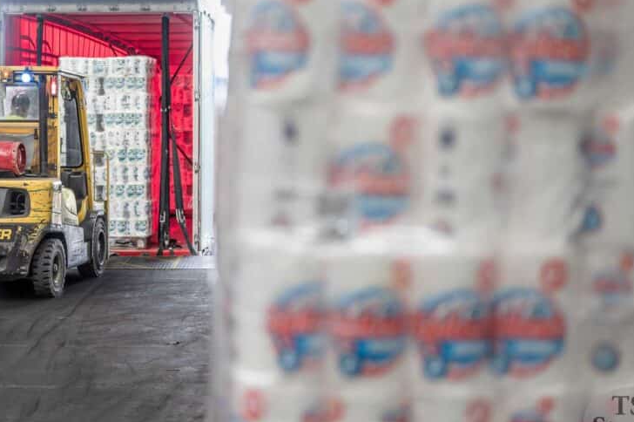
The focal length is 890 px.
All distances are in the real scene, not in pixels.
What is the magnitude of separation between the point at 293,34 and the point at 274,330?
27.6 inches

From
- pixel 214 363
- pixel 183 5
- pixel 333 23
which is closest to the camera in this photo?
pixel 333 23

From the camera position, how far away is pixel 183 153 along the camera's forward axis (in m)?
12.4

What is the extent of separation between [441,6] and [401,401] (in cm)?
94

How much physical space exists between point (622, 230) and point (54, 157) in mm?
7840

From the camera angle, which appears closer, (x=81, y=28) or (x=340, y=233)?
(x=340, y=233)

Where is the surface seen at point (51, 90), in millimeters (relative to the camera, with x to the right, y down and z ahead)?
(-2735, -1243, 9072)

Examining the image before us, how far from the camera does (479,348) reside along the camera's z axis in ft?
7.15

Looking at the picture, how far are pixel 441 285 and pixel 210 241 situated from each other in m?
10.7

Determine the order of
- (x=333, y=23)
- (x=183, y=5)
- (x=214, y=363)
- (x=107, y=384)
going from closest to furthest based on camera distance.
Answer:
1. (x=333, y=23)
2. (x=214, y=363)
3. (x=107, y=384)
4. (x=183, y=5)

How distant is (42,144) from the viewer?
9058 mm

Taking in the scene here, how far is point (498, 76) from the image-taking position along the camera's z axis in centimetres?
213

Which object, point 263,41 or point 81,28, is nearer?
point 263,41

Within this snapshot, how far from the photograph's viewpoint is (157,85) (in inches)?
491

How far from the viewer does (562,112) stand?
84.4 inches

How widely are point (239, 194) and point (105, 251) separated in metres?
9.25

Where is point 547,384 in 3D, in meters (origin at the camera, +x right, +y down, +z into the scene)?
(0.55, 0.42, 2.21)

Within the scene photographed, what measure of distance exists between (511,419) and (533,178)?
1.92 feet

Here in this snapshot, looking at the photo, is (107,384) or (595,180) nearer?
(595,180)

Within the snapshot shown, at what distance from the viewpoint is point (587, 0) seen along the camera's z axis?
2126 mm

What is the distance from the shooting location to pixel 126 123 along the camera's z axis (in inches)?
476

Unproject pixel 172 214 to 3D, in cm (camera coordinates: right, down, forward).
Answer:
(-204, 6, 1259)

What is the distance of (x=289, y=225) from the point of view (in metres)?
2.14
